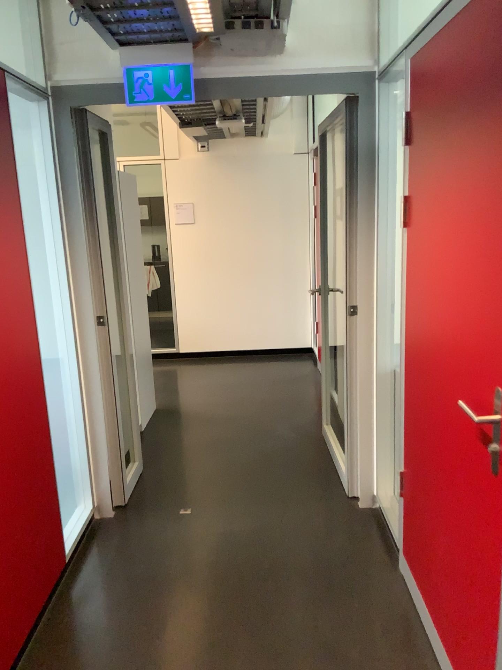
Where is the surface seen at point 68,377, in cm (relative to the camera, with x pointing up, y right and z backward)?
(-24, -89, -271)

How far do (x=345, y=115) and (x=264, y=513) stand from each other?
2.08 metres

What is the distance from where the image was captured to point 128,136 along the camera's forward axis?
4.43 metres

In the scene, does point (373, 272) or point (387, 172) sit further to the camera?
point (373, 272)

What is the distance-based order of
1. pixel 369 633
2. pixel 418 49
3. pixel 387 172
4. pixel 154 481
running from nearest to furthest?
pixel 418 49 → pixel 369 633 → pixel 387 172 → pixel 154 481

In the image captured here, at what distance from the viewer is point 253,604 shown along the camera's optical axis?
7.44 feet

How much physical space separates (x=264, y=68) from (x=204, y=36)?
306mm

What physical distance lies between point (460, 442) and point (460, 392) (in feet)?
0.48

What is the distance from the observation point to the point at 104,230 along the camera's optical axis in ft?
9.36

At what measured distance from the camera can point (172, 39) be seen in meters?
2.47

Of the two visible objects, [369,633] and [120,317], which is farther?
[120,317]

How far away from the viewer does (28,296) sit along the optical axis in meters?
2.20

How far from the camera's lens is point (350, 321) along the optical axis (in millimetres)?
3457

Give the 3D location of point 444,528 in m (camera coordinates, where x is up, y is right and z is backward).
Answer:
(-0.65, 0.63, -1.80)

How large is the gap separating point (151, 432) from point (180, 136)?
8.21ft

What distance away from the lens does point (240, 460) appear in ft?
11.8

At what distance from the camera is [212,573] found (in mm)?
2480

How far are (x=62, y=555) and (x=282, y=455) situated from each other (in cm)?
160

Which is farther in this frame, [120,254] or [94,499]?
[120,254]

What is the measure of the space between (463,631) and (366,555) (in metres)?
0.99

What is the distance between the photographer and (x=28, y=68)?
2438 mm

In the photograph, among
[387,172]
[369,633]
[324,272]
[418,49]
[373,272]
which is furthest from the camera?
[324,272]

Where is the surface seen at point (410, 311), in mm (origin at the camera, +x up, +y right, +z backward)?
(62, 618, -2119)
